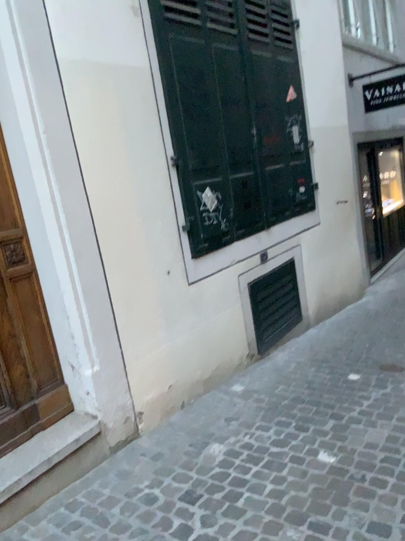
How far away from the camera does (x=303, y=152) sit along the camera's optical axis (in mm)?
4574

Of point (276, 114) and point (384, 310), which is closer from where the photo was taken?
point (276, 114)

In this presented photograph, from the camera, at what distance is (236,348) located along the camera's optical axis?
3520 millimetres

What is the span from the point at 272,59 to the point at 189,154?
166 cm

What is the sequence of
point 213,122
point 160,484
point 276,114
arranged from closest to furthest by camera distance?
point 160,484, point 213,122, point 276,114

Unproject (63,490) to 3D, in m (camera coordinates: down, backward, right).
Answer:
(1.10, -2.18, -0.68)

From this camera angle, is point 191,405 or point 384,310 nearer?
point 191,405

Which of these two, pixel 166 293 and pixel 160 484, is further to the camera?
pixel 166 293

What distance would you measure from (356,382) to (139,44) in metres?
2.67

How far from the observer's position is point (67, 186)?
2289 mm

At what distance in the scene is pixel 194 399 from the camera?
308 cm

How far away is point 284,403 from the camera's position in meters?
2.94

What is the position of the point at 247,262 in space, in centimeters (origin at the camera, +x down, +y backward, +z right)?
(-2, -364, 37)

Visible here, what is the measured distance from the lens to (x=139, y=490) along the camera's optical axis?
213 centimetres

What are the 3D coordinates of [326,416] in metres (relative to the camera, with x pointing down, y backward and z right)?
(0.92, -2.72, 0.76)

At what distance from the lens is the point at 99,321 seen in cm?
244

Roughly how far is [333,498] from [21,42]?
99.9 inches

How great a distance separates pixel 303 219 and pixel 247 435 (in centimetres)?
255

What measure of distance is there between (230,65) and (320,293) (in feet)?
8.29

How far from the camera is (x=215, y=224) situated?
3.30 metres

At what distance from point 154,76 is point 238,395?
2.20 metres

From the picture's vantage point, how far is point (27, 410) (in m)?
2.30

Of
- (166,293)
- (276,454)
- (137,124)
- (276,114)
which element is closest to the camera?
(276,454)
